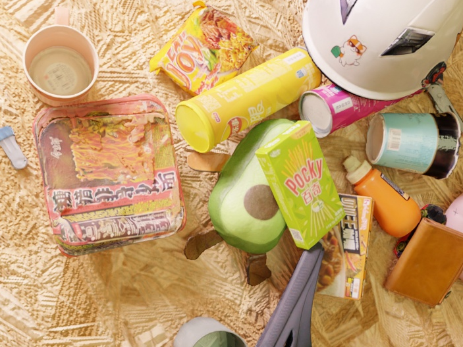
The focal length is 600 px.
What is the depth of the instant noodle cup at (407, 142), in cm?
93.8
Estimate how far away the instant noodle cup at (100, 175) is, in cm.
77.2
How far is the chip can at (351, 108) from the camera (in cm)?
89.7
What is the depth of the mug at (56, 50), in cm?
73.8
